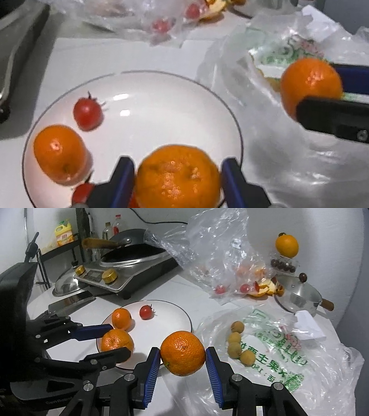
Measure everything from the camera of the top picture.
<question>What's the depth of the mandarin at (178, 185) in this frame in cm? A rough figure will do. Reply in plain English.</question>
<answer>Its depth is about 11 centimeters.</answer>
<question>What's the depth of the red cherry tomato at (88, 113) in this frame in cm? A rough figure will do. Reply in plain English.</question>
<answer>Its depth is about 21 centimeters.</answer>
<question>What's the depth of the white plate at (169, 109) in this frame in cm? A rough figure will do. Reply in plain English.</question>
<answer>Its depth is about 24 centimeters.</answer>
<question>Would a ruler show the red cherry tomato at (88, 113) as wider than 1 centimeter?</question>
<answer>Yes</answer>
